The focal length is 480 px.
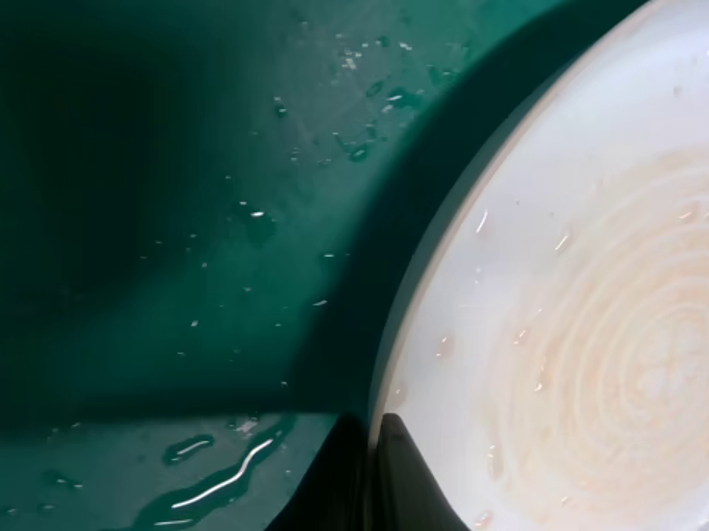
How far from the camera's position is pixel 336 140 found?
0.09 m

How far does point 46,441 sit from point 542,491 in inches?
4.61

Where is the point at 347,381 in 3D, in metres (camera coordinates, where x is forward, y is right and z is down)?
(0.103, -0.001, 0.025)

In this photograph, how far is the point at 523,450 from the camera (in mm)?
119

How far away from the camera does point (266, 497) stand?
0.11 m

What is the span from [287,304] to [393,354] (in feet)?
0.08

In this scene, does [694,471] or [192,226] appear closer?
[192,226]

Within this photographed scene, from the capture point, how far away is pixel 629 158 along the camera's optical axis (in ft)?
0.34

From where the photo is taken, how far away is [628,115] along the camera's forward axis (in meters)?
0.10

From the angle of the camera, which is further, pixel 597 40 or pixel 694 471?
pixel 694 471

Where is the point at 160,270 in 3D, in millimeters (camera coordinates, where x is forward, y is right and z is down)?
(85, -34, 1)

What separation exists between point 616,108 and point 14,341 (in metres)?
0.12

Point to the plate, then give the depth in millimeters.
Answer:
[634, 295], 115 millimeters

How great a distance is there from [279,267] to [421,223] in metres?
0.03

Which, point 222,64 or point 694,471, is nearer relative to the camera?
point 222,64

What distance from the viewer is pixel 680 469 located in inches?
5.71

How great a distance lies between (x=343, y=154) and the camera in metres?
0.09

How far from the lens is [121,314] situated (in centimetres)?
8.6
